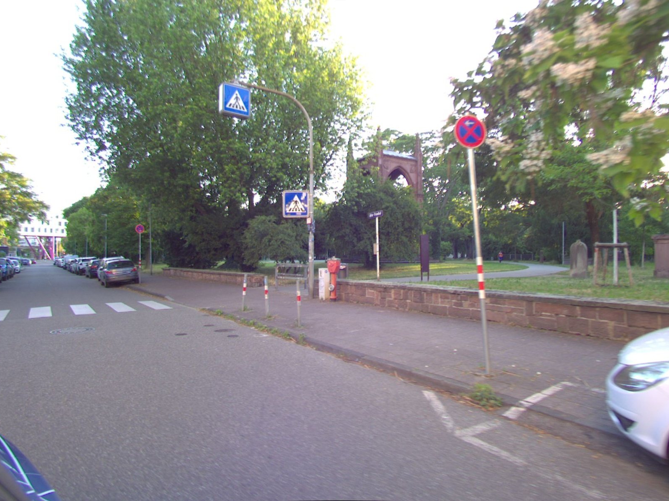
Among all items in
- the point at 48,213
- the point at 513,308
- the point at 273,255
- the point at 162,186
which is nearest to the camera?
the point at 513,308

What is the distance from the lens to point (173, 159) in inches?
948

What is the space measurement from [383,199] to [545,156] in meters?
22.5

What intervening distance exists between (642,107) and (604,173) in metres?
0.56

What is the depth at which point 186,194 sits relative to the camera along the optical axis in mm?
28332

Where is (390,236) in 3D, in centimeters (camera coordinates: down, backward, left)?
(-88, -2713, -370)

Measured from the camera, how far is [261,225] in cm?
2207

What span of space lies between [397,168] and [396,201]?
30.7 feet

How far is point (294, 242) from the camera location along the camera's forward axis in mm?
19104

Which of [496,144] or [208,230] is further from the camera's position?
[208,230]

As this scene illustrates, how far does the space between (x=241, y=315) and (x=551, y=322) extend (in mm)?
6887

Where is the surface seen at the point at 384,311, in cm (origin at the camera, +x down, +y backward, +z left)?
(144, -1008, -121)

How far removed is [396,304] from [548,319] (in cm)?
386

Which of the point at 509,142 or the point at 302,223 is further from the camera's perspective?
the point at 302,223

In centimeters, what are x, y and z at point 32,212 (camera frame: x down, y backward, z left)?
(-327, -3747, 2666)

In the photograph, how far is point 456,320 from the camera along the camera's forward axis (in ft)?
27.9

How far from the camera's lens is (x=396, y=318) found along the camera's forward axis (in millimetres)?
9174

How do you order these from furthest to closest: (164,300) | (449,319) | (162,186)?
(162,186) > (164,300) > (449,319)

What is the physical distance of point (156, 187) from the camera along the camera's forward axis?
2432cm

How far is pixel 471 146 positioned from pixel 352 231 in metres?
20.8

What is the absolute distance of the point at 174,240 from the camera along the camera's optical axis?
34.6 meters

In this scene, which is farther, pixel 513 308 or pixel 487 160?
pixel 487 160

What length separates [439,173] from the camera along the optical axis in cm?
4707
